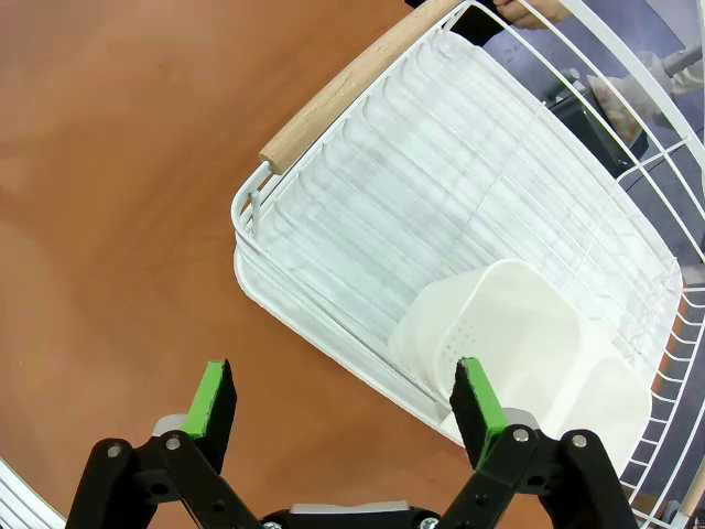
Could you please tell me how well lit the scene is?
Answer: Brightly and clearly lit
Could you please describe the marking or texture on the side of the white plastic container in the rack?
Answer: Its side has a cluster of small round holes.
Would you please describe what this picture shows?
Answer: A gripper with black and green fingers is over an orange-brown surface, near a white wire dish rack that holds a white plastic container with compartments.
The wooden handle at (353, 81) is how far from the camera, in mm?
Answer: 185mm.
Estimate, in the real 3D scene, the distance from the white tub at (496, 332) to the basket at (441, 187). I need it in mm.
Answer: 188mm.
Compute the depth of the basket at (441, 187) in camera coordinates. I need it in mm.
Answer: 334mm.
